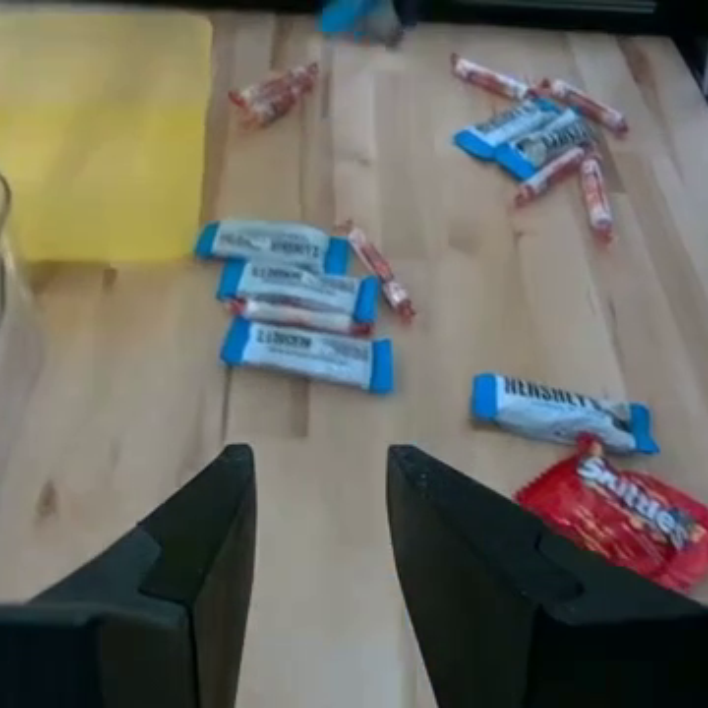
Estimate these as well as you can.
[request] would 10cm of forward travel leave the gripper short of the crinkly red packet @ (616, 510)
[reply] Yes
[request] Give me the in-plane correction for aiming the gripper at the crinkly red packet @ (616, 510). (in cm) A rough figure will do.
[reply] Right by 15cm, down by 11cm
